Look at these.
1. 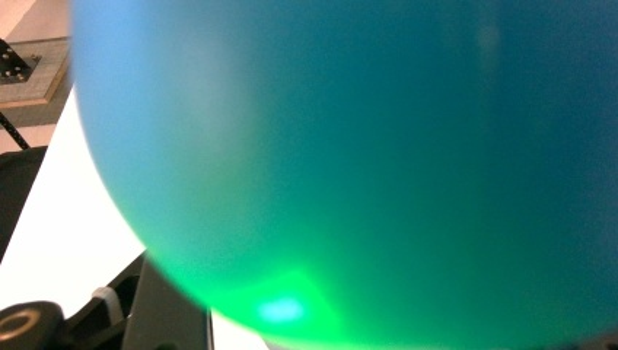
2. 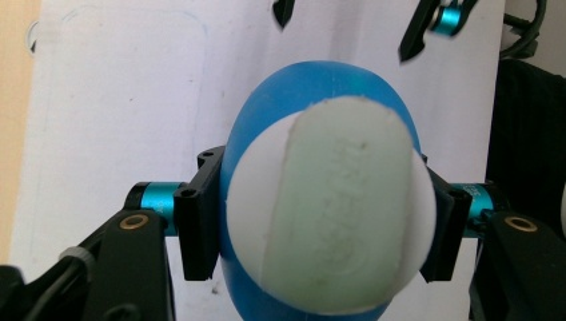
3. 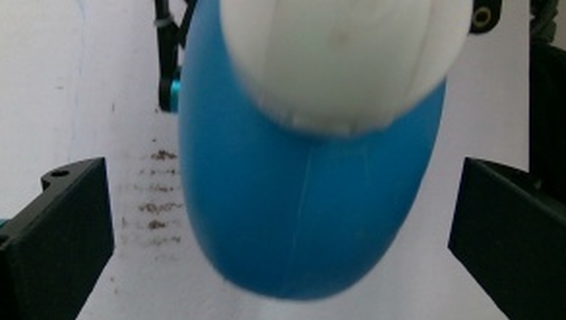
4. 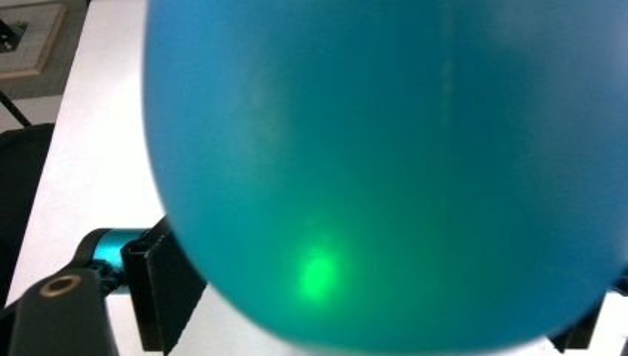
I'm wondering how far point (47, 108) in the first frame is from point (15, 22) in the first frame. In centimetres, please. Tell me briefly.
Somewhere around 98 cm.

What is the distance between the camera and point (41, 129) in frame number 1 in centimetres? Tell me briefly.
130 cm or so.

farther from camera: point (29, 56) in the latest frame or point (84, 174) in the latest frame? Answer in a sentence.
My answer is point (29, 56) in the latest frame.

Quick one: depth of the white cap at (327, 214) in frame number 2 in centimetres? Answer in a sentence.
The white cap at (327, 214) in frame number 2 sits about 6 cm away.

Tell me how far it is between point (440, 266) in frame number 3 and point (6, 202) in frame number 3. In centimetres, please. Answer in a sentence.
They're about 28 cm apart.

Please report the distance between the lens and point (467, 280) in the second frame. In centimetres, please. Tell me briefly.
Around 29 cm.

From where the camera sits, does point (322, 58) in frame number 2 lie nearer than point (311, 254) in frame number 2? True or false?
False.

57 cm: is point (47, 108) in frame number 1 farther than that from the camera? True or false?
True.

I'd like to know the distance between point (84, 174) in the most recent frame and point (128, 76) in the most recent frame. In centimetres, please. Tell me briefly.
About 9 cm.

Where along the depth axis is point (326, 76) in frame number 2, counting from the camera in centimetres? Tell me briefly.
Roughly 9 cm.

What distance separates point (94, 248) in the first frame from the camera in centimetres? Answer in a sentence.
It's 19 cm away.

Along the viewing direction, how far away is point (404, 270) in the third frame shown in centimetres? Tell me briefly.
27 cm, roughly.

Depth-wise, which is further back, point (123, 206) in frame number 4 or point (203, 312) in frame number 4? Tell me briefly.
Probably point (123, 206) in frame number 4.

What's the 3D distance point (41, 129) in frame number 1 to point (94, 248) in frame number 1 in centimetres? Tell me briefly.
About 150 cm apart.

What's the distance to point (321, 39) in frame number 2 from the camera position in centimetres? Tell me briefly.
Somewhere near 30 cm.

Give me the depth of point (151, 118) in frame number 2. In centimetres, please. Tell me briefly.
Depth: 32 cm.

